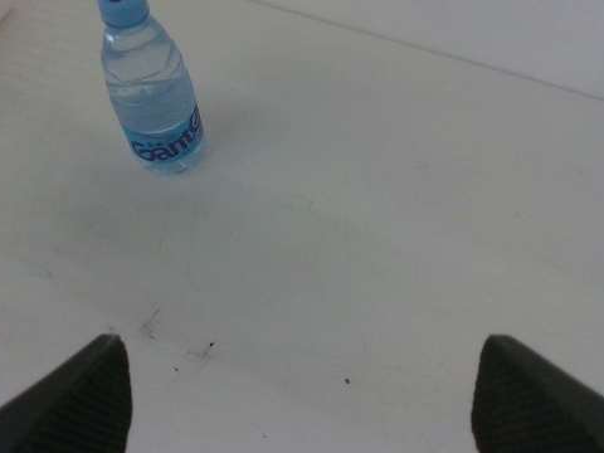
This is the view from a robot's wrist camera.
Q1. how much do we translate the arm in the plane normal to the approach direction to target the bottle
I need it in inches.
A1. Left by 3.7in, then up by 0.8in

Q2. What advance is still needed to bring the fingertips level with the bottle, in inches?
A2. 13.0in

